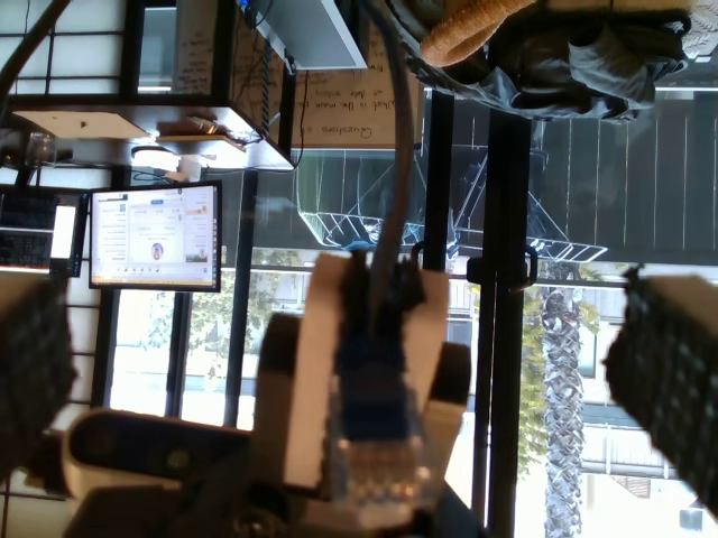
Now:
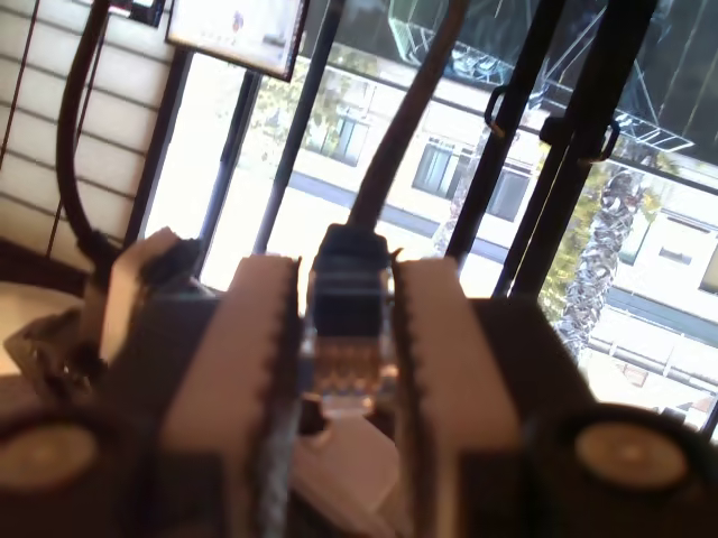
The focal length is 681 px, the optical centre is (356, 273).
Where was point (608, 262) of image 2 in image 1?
[571, 380]
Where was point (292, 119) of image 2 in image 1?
[230, 327]
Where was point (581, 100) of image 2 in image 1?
[493, 238]
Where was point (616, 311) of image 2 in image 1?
[596, 426]
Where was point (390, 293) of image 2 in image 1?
moved
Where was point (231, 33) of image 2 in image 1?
[153, 262]
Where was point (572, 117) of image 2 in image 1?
[490, 254]
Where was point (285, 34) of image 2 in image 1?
[205, 249]
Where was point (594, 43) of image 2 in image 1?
[487, 187]
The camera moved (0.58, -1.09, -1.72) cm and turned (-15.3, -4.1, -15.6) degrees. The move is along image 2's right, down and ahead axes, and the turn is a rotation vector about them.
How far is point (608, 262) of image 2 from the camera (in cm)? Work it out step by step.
Same point in image 1: (571, 380)
Lens distortion: small
Corrected for the turn = (571, 380) rotated by (15.3, 4.1, 15.6) degrees = (609, 261)
Shift in x = 609 - 608 = 1 px, too small to triangulate
Estimated depth ≈ 315.1 cm
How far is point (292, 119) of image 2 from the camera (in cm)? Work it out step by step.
Same point in image 1: (230, 327)
Lens distortion: small
Corrected for the turn = (230, 327) rotated by (15.3, 4.1, 15.6) degrees = (292, 116)
Shift in y = 116 - 119 = -3 px, too small to triangulate
Estimated depth ≈ 293.0 cm
